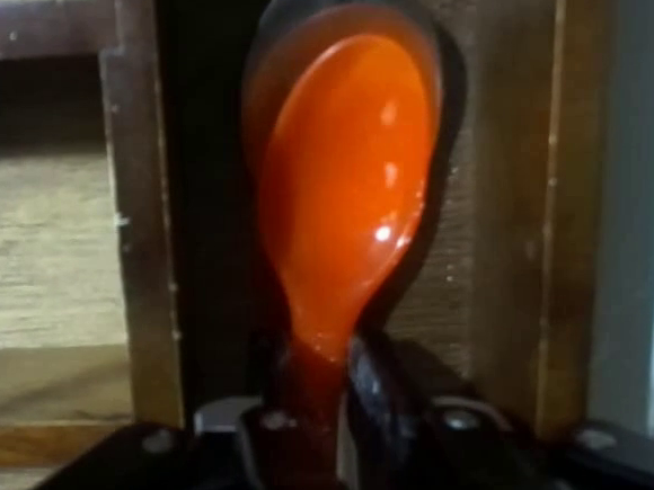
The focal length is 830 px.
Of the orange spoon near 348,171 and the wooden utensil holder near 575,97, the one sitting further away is the orange spoon.
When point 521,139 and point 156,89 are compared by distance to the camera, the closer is point 156,89.
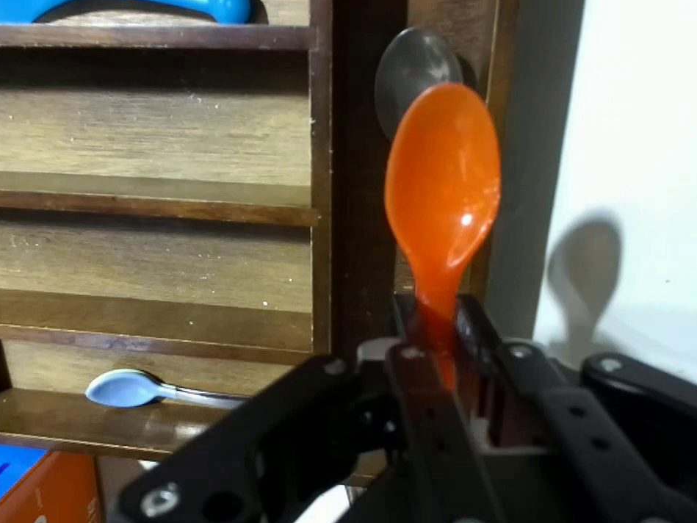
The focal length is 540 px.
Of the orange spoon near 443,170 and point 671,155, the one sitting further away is point 671,155.
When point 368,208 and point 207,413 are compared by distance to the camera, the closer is point 368,208.
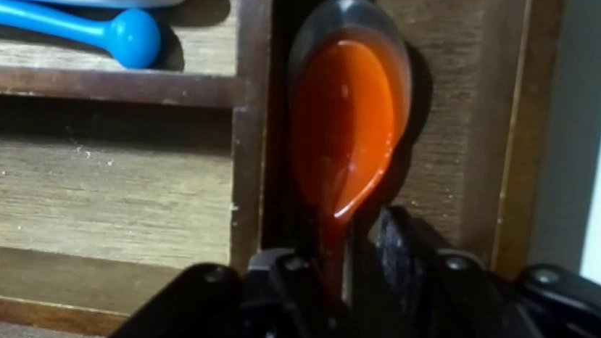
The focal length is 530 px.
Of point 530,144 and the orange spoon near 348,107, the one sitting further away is the orange spoon near 348,107.
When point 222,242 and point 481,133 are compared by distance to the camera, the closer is point 481,133.
